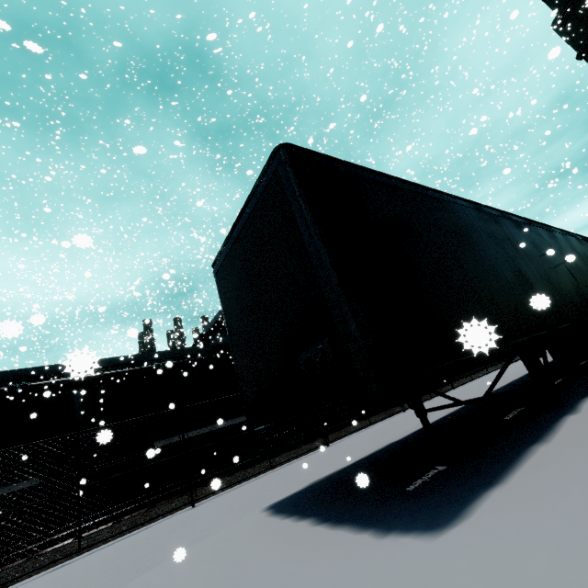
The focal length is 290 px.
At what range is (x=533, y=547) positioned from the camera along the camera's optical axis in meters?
1.52

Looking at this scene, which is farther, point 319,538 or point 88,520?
point 88,520

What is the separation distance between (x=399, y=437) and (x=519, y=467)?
345cm

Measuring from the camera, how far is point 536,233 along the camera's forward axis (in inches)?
287

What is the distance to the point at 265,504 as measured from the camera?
6.19 m

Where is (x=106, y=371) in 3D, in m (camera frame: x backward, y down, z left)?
(-25.69, 6.78, 16.42)

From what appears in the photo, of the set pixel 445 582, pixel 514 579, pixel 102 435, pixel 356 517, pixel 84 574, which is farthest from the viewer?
pixel 84 574

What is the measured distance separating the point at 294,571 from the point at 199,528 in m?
4.26

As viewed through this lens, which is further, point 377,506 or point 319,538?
point 377,506

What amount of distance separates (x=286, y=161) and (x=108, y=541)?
764cm

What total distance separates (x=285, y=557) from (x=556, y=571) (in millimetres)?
1797

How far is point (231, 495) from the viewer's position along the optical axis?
269 inches

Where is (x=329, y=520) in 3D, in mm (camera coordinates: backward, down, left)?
(-2793, 2151, -336)

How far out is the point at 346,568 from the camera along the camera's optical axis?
188 centimetres

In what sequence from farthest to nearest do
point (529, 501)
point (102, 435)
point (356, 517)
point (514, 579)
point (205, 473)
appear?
point (205, 473), point (102, 435), point (356, 517), point (529, 501), point (514, 579)

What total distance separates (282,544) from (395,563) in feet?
3.93

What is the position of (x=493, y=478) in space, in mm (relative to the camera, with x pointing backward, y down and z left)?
(-2488, 1559, -1691)

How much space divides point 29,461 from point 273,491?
8.32 metres

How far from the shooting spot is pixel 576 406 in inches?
149

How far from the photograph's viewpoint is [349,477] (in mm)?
4016

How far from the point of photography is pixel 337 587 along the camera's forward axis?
5.61 ft

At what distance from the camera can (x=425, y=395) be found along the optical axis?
14.0 m

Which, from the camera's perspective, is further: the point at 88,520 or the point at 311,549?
the point at 88,520
